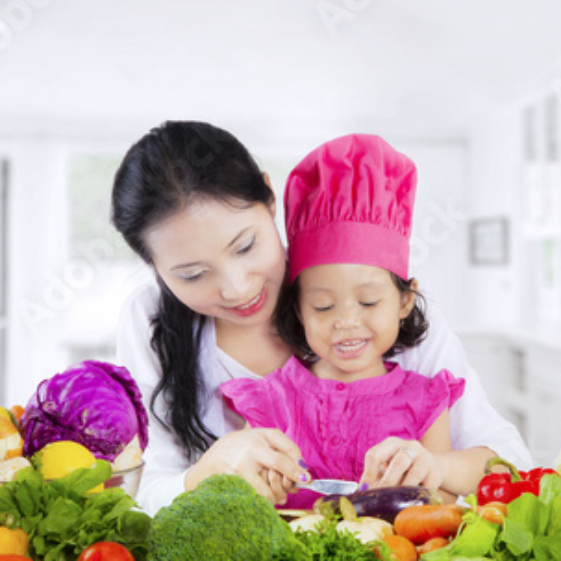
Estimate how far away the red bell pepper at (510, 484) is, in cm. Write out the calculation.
Opposite edges: (486, 471), (555, 471)
Real span ≈ 8.9 cm
Apparent span = 555 − 486 = 69 px
Focal length ≈ 860 px
Depth = focal length × real span ÷ apparent span = 860 × 8.9 ÷ 69 = 110.9 cm
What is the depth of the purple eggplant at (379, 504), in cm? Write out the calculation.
Opposite edges: (318, 503), (434, 493)
Real span ≈ 15.0 cm
Apparent span = √((434 − 318)² + (503 − 493)²) = 116 px
Depth = focal length × real span ÷ apparent span = 860 × 15.0 ÷ 116 = 111.2 cm
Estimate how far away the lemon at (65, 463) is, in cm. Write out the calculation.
Opposite edges: (39, 470), (90, 451)
Real span ≈ 6.5 cm
Apparent span = √((90 − 39)² + (470 − 451)²) = 54 px
Depth = focal length × real span ÷ apparent span = 860 × 6.5 ÷ 54 = 103.5 cm
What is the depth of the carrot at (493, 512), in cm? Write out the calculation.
Opposite edges: (476, 511), (507, 511)
Real span ≈ 3.5 cm
Apparent span = 507 − 476 = 31 px
Depth = focal length × real span ÷ apparent span = 860 × 3.5 ÷ 31 = 97.1 cm
